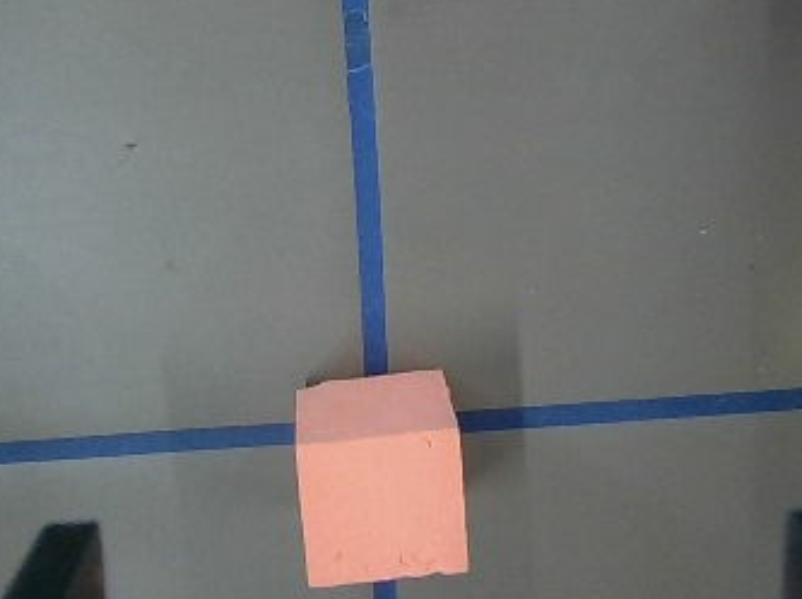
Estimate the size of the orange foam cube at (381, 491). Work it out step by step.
Physical size: about 7.6 cm
Opposite edges: (370, 378), (390, 577)
Size in the image = sqrt((390 - 370)^2 + (577 - 378)^2) = 200 px
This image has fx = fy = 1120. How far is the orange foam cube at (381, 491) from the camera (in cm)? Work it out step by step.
Distance from the camera = focal length * physical size / size in the image = 1120 * 7.6 / 200 = 42.6 cm
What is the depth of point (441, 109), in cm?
44.7
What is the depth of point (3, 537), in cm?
47.8
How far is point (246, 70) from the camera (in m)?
0.441
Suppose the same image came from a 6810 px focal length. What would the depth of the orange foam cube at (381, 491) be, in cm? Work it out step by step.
Distance from the camera = focal length * physical size / size in the image = 6810 * 7.6 / 200 = 258.8 cm
